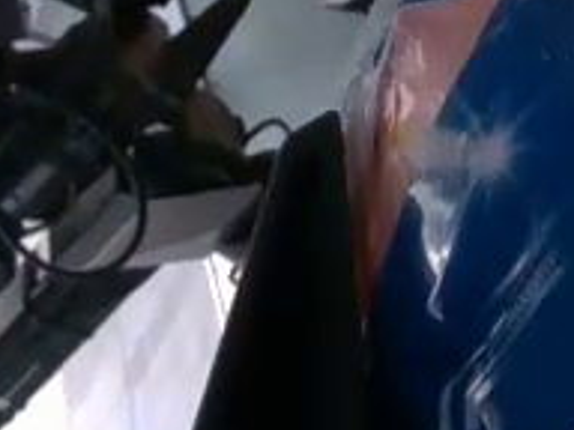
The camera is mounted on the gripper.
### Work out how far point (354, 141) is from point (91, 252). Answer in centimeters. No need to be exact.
45

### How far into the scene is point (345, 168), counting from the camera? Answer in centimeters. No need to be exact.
11

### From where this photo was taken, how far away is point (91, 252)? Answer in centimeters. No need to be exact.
55

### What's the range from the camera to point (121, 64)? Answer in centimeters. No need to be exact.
55

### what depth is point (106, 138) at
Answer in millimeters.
538

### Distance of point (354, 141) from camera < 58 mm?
no

